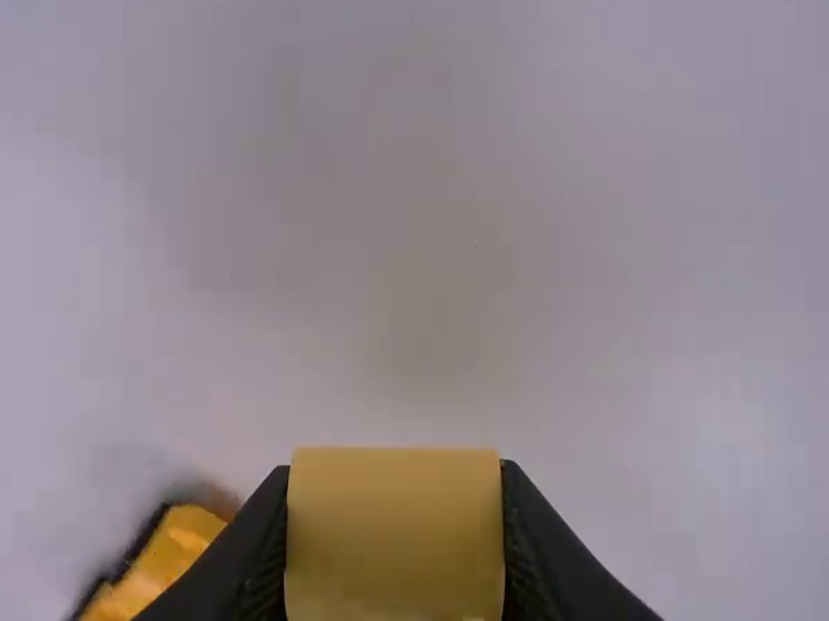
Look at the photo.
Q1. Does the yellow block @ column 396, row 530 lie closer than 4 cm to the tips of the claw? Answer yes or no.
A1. yes

